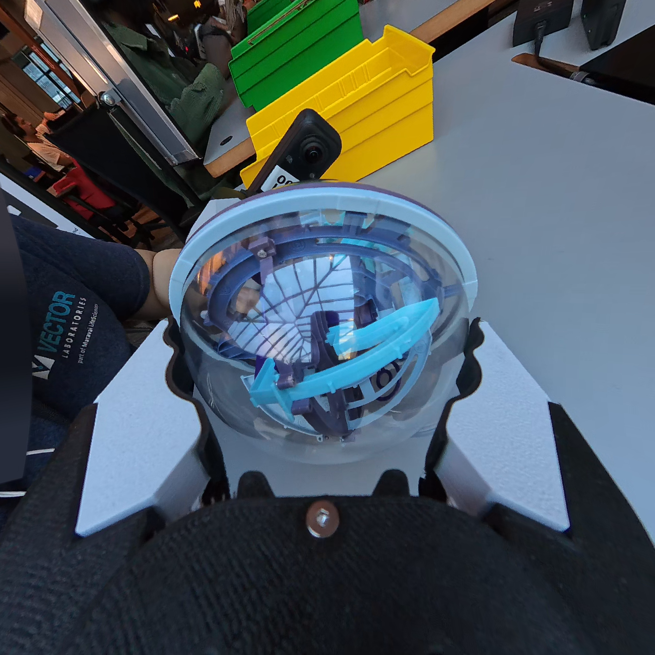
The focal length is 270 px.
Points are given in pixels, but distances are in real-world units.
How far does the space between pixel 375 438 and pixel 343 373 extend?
0.06 metres

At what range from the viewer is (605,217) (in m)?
0.24

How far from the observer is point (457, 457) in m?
0.07

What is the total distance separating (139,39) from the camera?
0.67m

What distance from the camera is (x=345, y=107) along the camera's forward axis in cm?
34.5

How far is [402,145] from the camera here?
401 millimetres

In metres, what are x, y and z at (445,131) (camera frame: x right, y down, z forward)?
(0.174, -0.289, 0.405)

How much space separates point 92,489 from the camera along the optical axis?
0.06 meters

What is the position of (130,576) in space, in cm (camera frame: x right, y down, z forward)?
(-3.1, 3.9, 4.3)

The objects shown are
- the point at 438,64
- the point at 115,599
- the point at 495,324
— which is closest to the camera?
the point at 115,599

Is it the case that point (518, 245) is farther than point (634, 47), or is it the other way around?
point (634, 47)

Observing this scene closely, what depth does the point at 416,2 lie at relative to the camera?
1.941 ft

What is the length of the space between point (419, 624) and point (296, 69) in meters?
0.80

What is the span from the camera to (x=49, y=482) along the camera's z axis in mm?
60

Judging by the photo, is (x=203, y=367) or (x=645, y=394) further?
(x=645, y=394)

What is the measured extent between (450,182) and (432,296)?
306 mm

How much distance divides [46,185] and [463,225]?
419.9 centimetres
